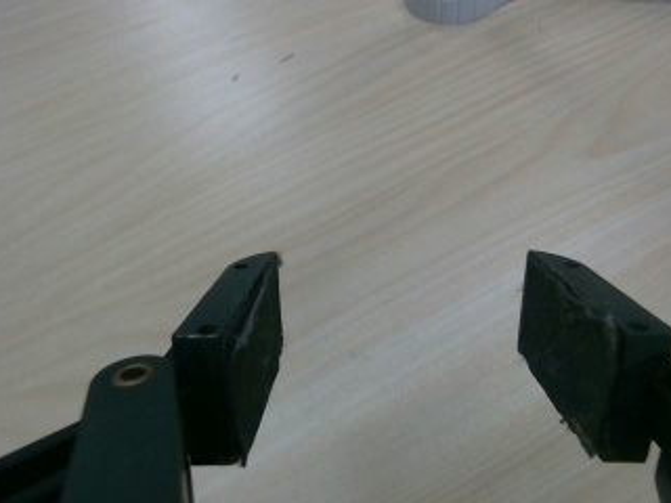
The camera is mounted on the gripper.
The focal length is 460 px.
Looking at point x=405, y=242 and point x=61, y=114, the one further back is point x=61, y=114.
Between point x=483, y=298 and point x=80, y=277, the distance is 19 centimeters.
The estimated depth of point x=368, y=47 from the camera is 27 centimeters.
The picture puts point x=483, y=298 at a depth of 19 centimeters.
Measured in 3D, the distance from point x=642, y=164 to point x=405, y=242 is 12 centimeters.
